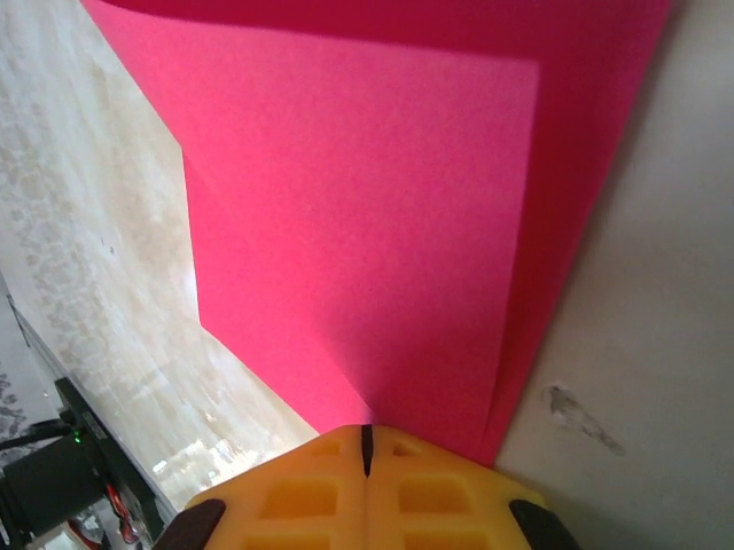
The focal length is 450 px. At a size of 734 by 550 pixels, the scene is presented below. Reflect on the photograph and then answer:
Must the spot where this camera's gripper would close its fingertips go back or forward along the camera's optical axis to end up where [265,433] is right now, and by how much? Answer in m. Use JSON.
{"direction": "forward", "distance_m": 0.042}

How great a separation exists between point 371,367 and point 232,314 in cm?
5.2

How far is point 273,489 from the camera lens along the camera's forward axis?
0.068 m

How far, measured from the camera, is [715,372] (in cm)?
4.7

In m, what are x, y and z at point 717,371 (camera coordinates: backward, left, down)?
(-0.047, -0.037, 0.010)

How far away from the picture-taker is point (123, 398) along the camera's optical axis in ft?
0.897

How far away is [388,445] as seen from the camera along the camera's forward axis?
0.080 metres

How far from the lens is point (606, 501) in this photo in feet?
0.202

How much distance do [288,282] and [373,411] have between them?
3.2 cm

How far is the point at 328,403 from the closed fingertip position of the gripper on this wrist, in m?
0.016

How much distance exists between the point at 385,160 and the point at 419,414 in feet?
0.148

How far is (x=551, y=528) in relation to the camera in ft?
0.183

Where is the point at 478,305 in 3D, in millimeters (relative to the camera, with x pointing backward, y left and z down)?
(-65, -16, 4)

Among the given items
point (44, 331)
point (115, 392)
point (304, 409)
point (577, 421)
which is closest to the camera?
point (577, 421)

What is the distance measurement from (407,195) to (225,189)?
0.052 m

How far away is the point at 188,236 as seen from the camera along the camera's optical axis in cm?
12.6

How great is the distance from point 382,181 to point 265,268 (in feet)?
0.143

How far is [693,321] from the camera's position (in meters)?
0.047

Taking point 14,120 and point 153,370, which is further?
point 14,120

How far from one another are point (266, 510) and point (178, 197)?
8.8 centimetres

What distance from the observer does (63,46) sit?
142 mm

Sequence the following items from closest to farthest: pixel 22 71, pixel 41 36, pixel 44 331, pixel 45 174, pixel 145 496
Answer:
pixel 41 36 < pixel 22 71 < pixel 45 174 < pixel 145 496 < pixel 44 331

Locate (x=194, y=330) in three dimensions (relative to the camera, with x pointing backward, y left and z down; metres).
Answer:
(-0.148, 0.057, 0.017)

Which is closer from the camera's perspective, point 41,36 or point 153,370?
point 41,36

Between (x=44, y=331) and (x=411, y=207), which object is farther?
(x=44, y=331)

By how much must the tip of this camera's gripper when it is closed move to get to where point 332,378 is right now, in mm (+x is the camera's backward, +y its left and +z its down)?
(-5, 8, -14)

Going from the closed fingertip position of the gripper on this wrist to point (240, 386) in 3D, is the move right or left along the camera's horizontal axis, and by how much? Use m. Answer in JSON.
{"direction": "left", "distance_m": 0.039}
